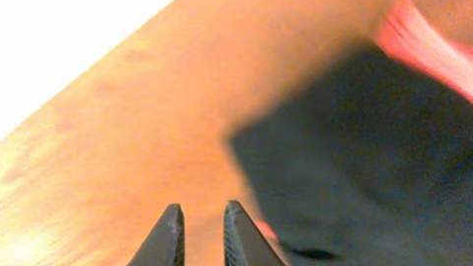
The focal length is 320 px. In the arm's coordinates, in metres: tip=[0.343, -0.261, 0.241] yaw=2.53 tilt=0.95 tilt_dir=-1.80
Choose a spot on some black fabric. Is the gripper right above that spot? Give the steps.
Black fabric: at (385, 182)
Where the gripper would land: (324, 247)
Offset right in the image ≈ 0.060 m
Offset up in the image ≈ 0.053 m
Image right, in the arm's axes = (cos(yaw), sin(yaw)) = (cos(2.53), sin(2.53)) = (-0.819, 0.574)
Image up, in the arm's axes = (-sin(yaw), cos(yaw)) = (-0.574, -0.819)
Move = offset right × image right + offset up × image up = 0.060 × (-0.819, 0.574) + 0.053 × (-0.574, -0.819) = (-0.080, -0.009) m
Goal = tip + move = (0.343, -0.261) + (-0.080, -0.009) = (0.263, -0.270) m
Length of the move = √((-0.080)² + (-0.009)²) = 0.081 m
Lined up (within 0.02 m)? 0.081 ≥ 0.02, so no
